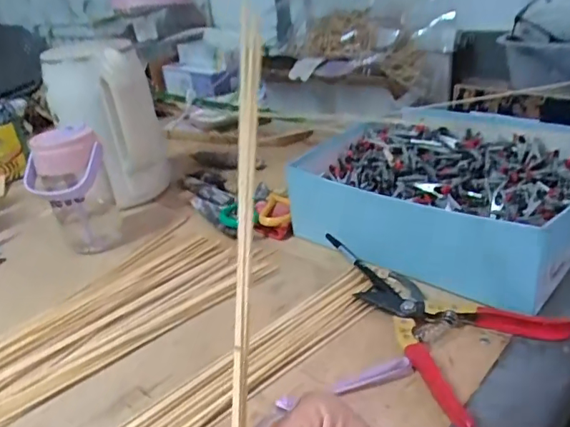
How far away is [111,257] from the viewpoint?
70.0cm

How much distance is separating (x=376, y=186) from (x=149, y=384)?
370 mm

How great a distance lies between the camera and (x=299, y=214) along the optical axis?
62.8 centimetres

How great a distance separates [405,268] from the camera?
606 mm

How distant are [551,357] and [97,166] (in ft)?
1.785

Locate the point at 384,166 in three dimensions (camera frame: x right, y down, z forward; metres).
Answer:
(0.136, -0.065, 0.700)

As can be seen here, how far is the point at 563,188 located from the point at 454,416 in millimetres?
345

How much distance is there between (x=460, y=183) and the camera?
0.654m

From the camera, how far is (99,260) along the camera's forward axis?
697 millimetres

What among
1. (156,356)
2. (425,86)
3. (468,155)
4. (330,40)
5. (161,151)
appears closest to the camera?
(156,356)

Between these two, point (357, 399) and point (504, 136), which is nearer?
point (357, 399)

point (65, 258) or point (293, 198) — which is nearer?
point (293, 198)

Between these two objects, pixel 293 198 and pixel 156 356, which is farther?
pixel 293 198

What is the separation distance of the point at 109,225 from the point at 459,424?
1.696 ft

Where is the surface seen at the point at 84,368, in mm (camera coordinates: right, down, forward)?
(-192, 149, 492)

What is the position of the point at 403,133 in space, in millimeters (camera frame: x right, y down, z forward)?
(164, -112, 714)

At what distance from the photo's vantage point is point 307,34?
1.030 metres

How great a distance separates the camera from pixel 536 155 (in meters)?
0.657

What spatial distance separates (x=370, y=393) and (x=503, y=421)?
102mm

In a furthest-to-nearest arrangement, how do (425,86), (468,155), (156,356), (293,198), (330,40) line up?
(425,86)
(330,40)
(468,155)
(293,198)
(156,356)

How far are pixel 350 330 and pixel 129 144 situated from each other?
0.428 m

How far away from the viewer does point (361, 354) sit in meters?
0.468

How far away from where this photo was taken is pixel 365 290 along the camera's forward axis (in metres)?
0.535
